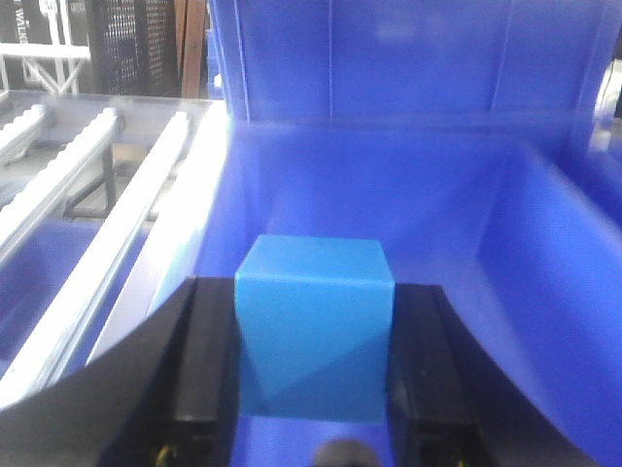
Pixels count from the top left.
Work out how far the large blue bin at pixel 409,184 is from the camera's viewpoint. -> 58.0 centimeters
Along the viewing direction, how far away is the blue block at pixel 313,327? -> 10.6 centimeters
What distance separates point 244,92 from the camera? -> 55.3 centimeters
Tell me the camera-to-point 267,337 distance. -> 10.7 centimeters
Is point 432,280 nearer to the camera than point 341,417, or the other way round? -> point 341,417
